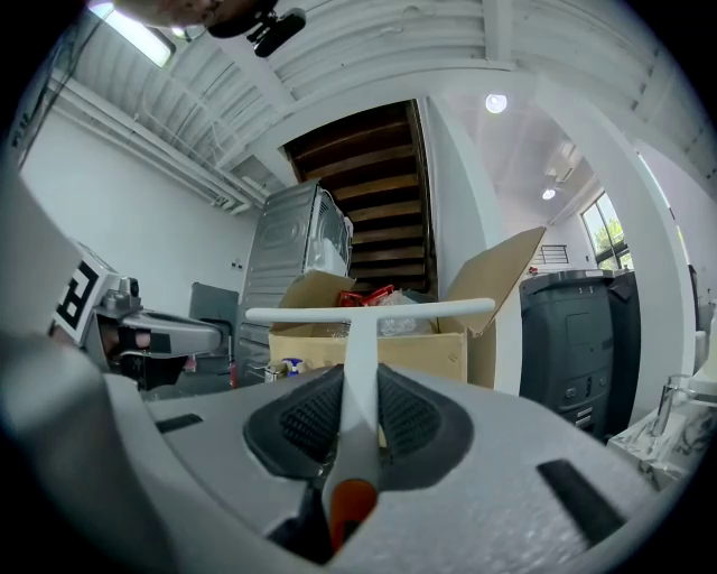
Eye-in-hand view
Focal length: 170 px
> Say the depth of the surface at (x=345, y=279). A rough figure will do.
30 inches
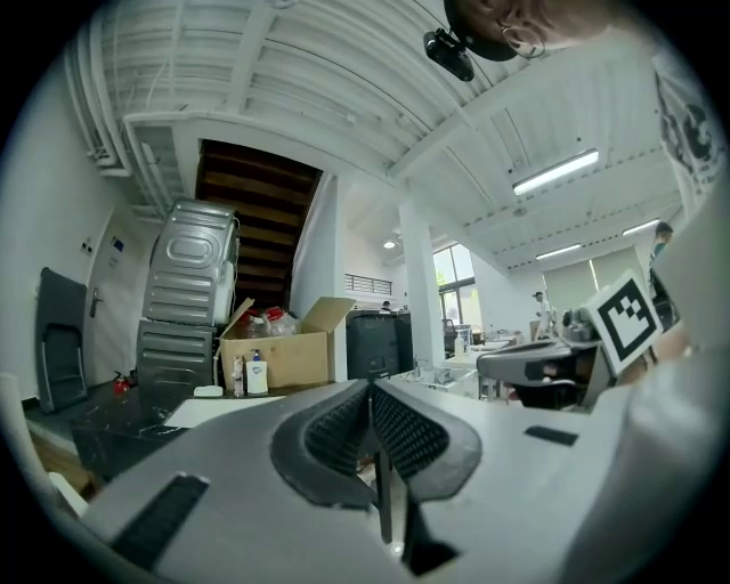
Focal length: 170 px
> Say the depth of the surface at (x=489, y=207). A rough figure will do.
88 inches
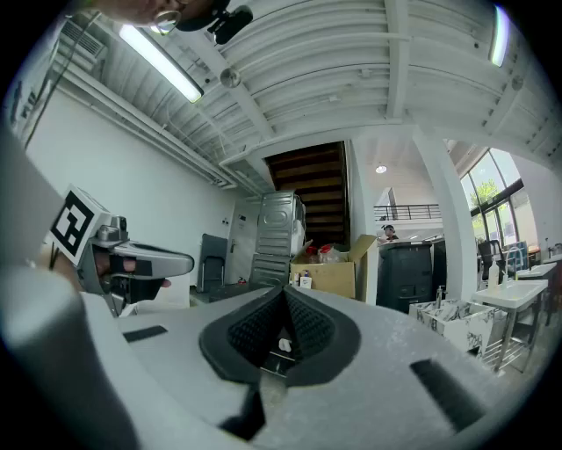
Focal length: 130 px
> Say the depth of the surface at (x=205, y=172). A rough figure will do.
100 inches
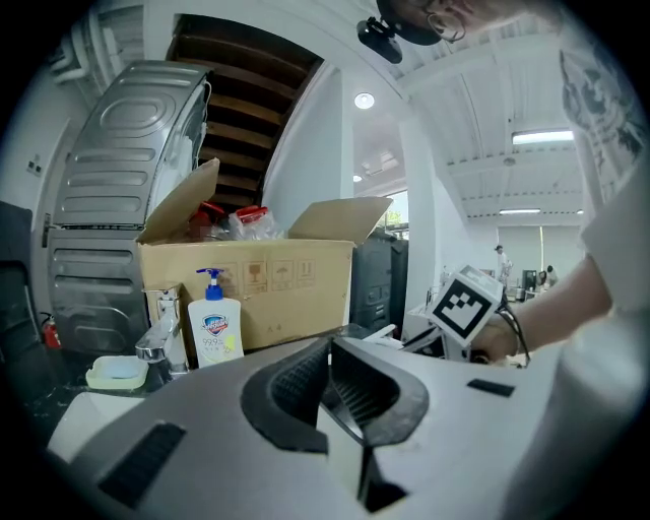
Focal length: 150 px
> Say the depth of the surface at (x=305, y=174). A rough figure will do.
42 inches
